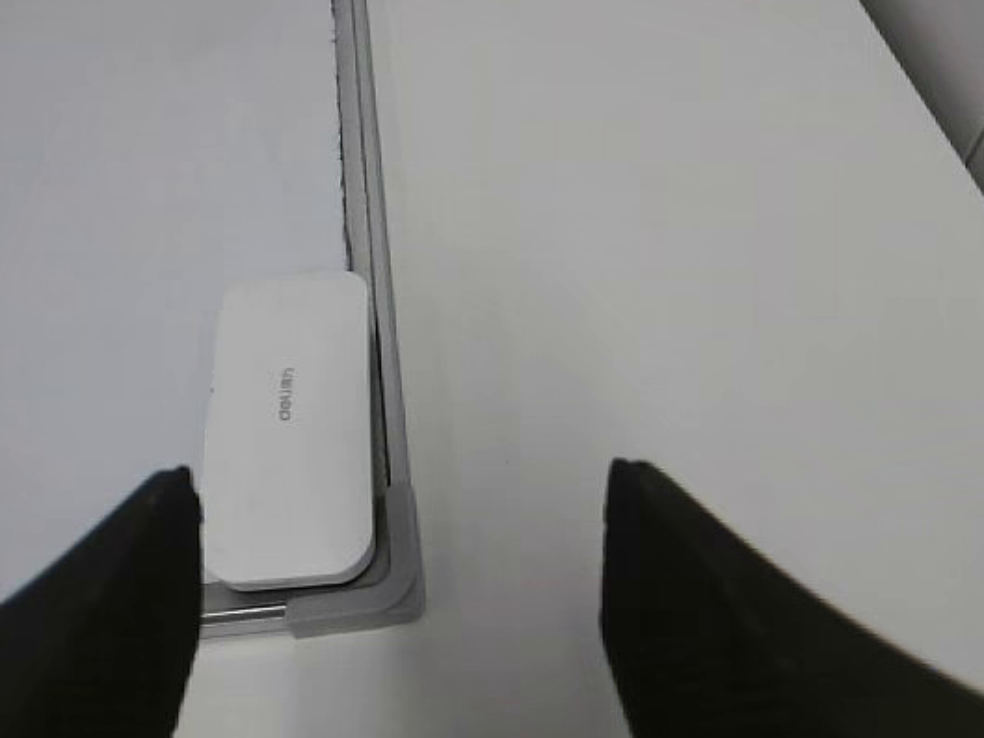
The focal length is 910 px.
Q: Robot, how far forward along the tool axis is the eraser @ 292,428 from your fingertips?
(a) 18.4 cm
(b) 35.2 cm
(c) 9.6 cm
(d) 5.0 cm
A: a
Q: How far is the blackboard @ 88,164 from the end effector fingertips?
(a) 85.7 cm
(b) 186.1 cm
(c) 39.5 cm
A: c
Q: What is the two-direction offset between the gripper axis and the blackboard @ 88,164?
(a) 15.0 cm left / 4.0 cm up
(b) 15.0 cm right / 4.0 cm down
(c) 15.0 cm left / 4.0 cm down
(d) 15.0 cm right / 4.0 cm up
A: c
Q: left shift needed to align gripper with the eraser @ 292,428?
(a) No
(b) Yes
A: b
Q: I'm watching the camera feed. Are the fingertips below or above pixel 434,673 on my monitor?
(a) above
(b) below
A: a
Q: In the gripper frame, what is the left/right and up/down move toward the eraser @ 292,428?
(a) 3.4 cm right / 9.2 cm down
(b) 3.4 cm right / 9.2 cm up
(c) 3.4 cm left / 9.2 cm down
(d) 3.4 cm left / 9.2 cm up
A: c
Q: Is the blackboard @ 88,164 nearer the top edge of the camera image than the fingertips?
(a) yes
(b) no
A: a
